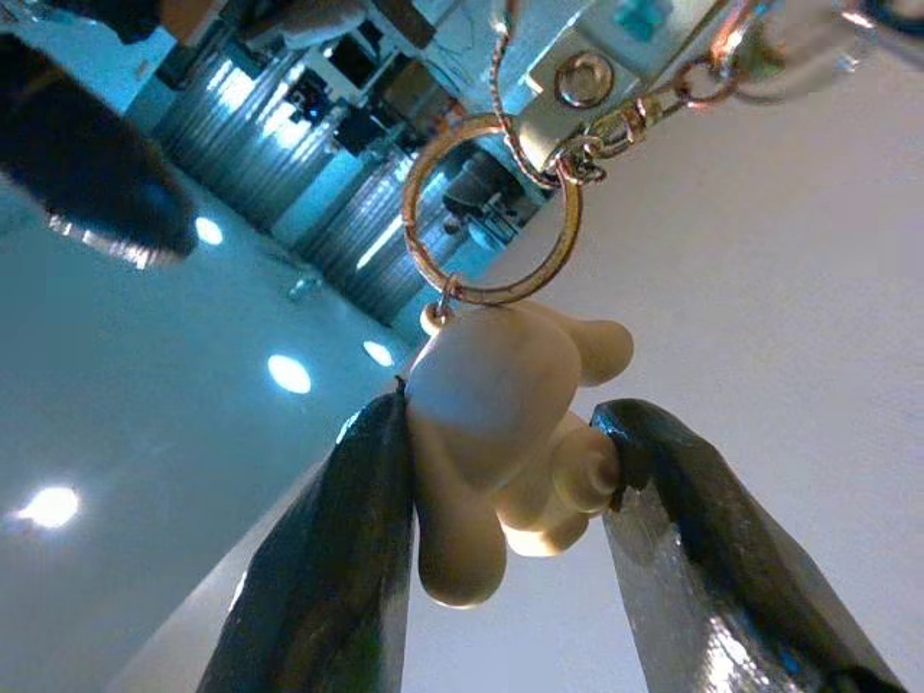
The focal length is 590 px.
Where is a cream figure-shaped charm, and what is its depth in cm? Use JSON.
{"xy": [508, 462], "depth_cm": 8.4}
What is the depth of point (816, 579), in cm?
6.4
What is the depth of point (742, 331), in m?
0.440
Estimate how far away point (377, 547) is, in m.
0.067
